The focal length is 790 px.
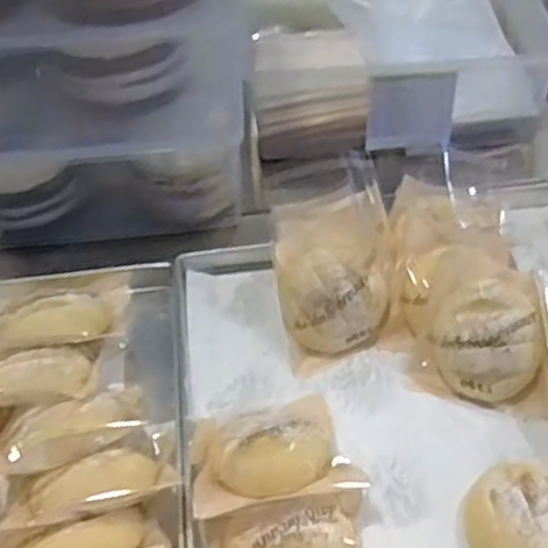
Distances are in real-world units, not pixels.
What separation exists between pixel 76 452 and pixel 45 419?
0.120ft

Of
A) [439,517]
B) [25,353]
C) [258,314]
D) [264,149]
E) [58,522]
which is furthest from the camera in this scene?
[264,149]

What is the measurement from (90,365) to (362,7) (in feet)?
1.975

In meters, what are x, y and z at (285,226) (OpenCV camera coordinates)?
(0.011, -0.046, 0.759)

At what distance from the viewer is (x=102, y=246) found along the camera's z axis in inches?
35.69

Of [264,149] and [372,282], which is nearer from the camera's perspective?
[372,282]

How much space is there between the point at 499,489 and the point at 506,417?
0.093 m

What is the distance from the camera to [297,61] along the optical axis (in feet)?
3.395

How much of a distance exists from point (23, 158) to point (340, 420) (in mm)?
427

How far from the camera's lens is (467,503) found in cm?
62.8

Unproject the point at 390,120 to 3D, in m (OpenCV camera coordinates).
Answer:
(0.132, -0.174, 0.888)

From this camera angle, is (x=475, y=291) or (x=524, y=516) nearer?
(x=524, y=516)

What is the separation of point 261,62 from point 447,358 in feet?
1.778

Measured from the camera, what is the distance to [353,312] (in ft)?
2.355

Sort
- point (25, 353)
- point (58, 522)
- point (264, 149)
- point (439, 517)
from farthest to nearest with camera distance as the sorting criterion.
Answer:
point (264, 149), point (25, 353), point (439, 517), point (58, 522)

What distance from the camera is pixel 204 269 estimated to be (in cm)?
80.3

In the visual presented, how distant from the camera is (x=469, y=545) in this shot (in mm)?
608

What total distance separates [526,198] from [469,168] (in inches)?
5.50

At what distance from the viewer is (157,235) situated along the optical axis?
2.978ft

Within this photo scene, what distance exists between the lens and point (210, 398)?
2.360 feet

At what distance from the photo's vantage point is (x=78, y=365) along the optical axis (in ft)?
2.295

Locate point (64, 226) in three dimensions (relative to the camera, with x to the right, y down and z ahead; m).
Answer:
(-0.233, -0.053, 0.888)

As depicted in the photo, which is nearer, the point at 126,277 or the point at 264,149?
the point at 126,277
